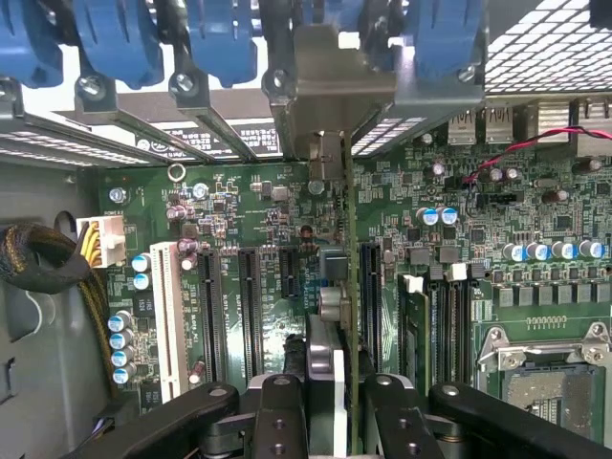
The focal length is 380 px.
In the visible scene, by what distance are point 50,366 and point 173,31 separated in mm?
153

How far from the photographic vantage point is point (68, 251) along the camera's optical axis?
0.521ft

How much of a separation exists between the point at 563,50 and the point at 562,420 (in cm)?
19.3

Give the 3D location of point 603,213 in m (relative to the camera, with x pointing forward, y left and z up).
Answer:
(0.196, -0.157, 0.011)

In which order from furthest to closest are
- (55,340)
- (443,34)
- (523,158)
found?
1. (523,158)
2. (55,340)
3. (443,34)

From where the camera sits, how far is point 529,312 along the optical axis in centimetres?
19.9

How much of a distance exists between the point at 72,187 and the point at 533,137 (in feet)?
0.706

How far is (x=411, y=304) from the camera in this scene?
0.184 m

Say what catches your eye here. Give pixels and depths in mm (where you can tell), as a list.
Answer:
- gpu [350,286]
- motherboard [239,221]: 192 mm

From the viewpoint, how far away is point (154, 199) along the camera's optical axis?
189 millimetres

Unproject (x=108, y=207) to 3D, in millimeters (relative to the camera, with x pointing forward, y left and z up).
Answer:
(190, 100, 14)

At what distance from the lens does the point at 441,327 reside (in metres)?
0.197

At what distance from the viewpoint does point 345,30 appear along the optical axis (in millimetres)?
75

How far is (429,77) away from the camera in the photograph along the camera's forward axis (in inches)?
3.16

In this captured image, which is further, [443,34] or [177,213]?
[177,213]

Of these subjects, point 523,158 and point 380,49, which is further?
point 523,158

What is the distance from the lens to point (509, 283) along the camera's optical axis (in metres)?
0.198

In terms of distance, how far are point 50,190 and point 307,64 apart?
0.459ft
